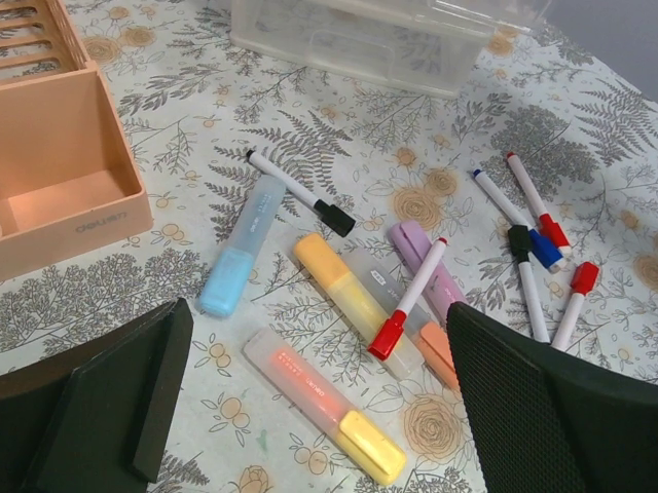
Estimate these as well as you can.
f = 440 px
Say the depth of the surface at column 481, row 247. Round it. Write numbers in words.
Thirty-six centimetres
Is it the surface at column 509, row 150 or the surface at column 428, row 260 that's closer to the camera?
The surface at column 428, row 260
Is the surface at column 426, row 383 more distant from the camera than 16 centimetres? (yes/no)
Yes
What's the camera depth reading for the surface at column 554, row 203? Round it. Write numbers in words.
Forty-one centimetres
